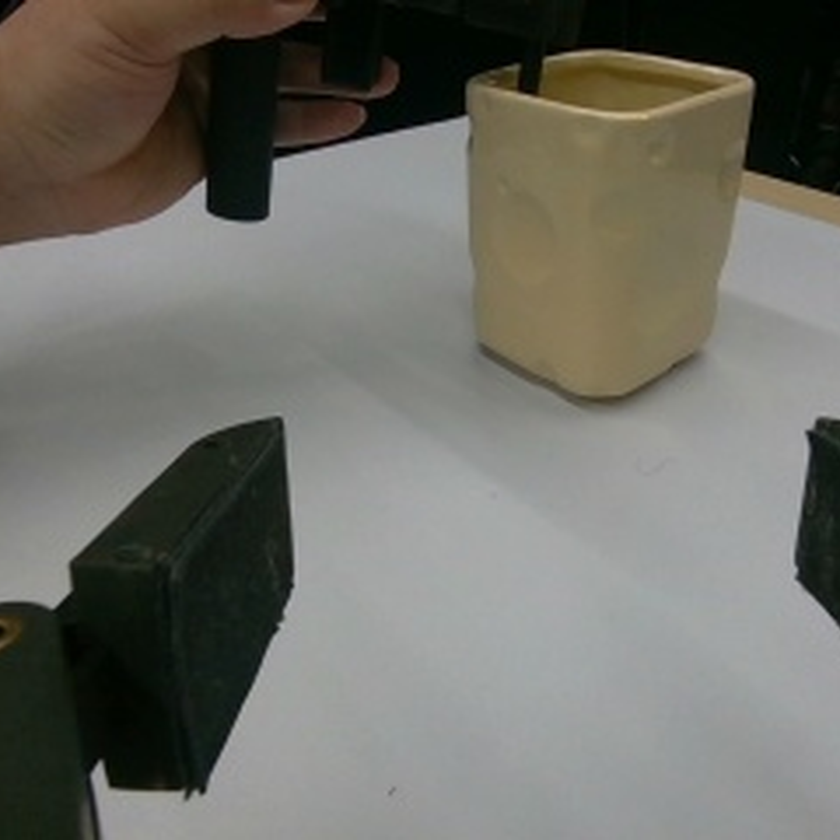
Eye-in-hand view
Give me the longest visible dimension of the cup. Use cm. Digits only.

13.7

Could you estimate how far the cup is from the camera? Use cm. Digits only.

23.2

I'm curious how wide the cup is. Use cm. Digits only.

9.5

